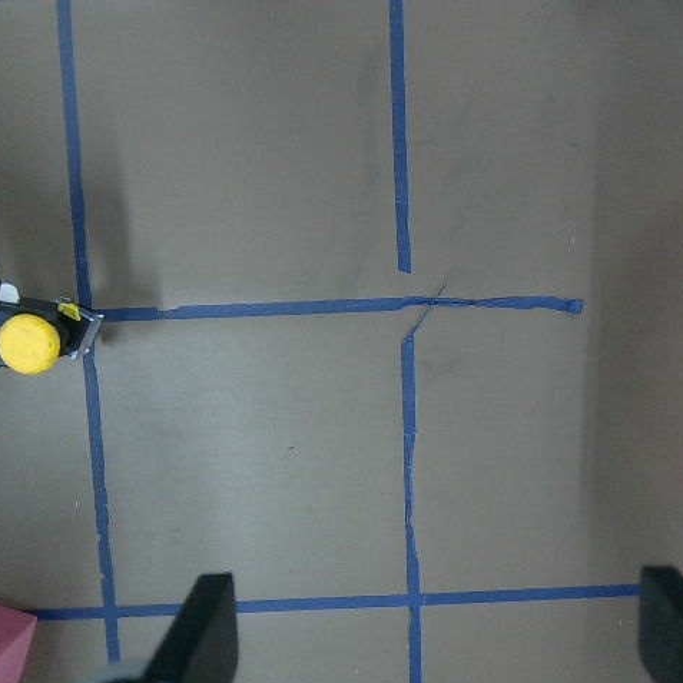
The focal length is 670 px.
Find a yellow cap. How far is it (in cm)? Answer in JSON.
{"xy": [29, 340], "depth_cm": 41.6}
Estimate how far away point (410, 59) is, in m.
0.486
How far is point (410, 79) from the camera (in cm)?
48.8
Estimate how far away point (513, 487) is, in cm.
52.2
